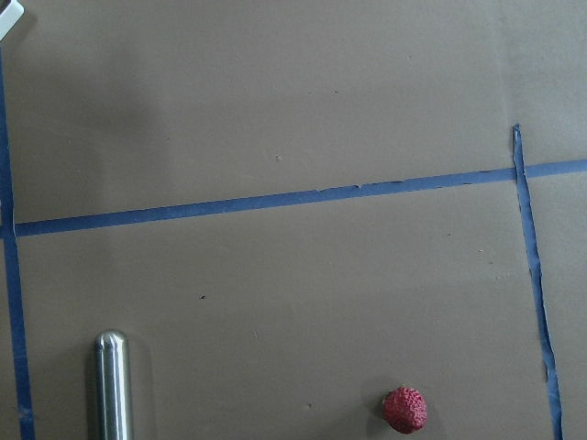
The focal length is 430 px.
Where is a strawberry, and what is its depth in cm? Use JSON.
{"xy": [404, 405], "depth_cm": 30.3}
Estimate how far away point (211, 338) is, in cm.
32.0
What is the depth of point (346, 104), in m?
0.339
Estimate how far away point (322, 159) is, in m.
0.335
